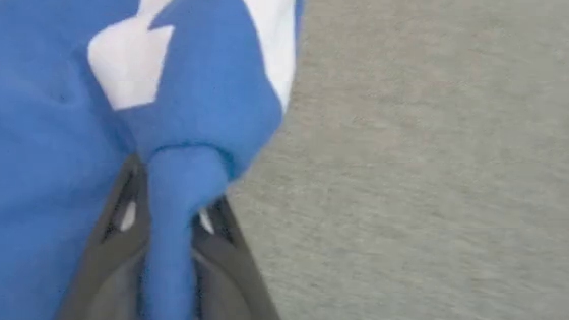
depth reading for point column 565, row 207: 20.2 cm
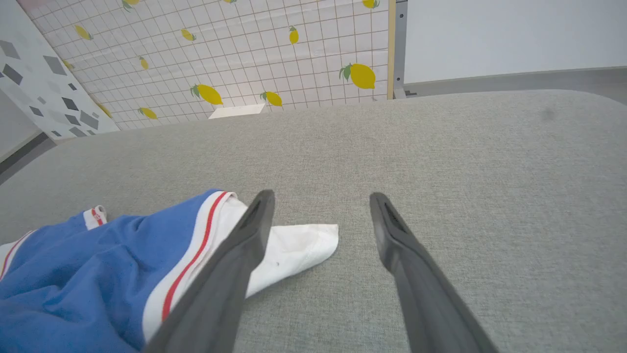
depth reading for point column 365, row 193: 23.4 cm
